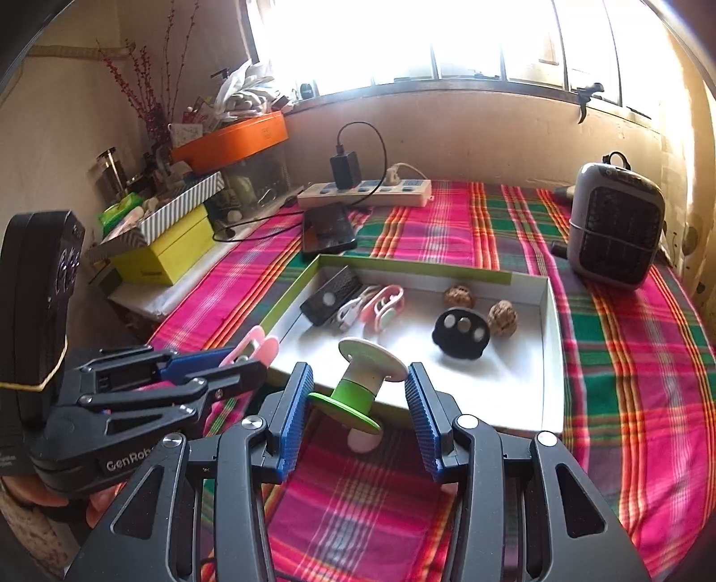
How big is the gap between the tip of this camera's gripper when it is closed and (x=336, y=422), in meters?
0.084

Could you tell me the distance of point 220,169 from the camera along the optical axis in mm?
503

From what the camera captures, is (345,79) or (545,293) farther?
(345,79)

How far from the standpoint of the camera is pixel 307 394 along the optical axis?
0.104m

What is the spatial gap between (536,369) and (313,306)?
0.204 metres

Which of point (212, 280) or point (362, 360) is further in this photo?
point (212, 280)

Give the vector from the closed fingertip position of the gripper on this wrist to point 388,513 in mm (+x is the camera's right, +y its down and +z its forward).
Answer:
(19, 96, 4)

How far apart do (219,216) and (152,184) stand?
0.444m

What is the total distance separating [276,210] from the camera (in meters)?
0.560

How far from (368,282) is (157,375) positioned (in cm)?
22.2

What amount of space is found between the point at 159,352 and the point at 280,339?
0.127m

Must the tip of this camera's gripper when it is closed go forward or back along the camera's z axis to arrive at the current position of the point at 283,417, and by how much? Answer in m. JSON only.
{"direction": "back", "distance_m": 0.047}

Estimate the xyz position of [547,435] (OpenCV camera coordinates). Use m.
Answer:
(0.060, 0.043, 0.064)

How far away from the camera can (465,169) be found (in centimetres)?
50.6

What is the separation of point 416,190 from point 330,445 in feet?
1.296

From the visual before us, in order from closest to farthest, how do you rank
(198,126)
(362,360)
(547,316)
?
1. (362,360)
2. (547,316)
3. (198,126)

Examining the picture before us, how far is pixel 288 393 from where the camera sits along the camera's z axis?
95 mm

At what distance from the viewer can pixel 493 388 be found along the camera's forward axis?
0.182 m

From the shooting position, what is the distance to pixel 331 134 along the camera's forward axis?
0.558 meters

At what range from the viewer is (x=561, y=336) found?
198mm

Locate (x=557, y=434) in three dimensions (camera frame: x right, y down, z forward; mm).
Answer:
(117, 78, 114)

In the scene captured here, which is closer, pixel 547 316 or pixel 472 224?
pixel 547 316

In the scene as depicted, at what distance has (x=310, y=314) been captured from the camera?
25.7 cm

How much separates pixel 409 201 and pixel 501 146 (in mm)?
257

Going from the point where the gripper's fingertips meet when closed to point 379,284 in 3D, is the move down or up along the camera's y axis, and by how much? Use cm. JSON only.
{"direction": "up", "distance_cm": 5.3}

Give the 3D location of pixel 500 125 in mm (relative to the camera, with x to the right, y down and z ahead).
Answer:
(288, -350, 411)

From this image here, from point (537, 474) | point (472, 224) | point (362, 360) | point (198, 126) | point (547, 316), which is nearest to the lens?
point (537, 474)
